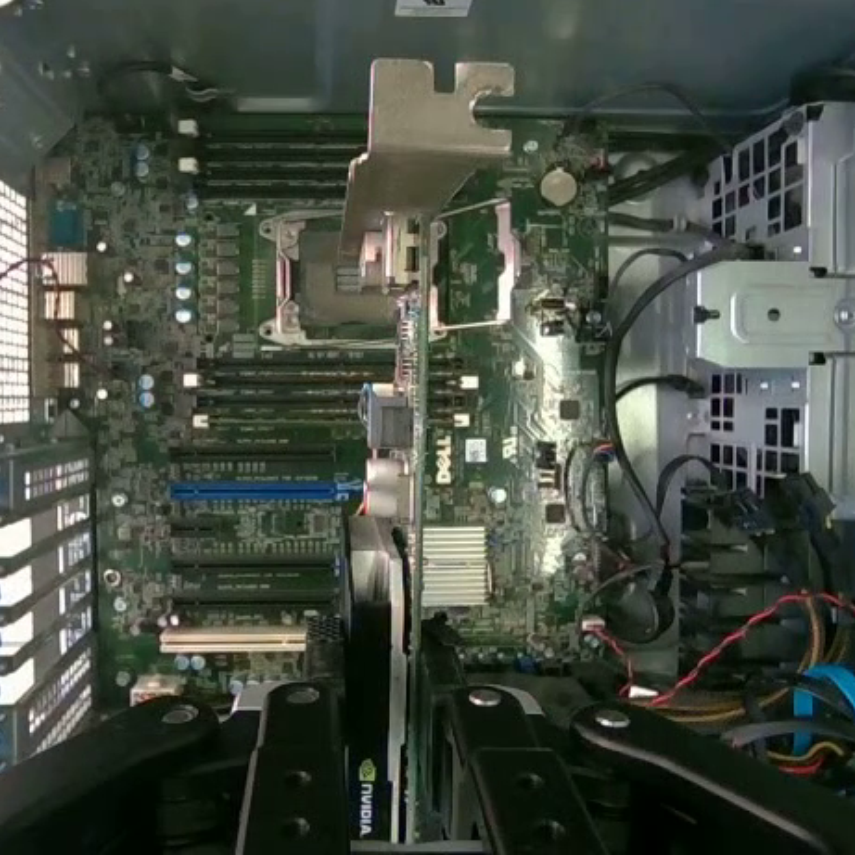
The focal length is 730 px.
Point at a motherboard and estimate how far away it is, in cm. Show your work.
Pixel: (234, 362)
Endpoints: (75, 410), (599, 410)
Size in the image = 599 − 75 = 524 px
True size ≈ 29.1 cm
Distance from the camera = focal length × true size ÷ size in the image = 730 × 29.1 ÷ 524 = 40.5 cm
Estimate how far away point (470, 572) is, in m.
0.405
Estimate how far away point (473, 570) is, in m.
0.405
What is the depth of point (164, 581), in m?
0.406
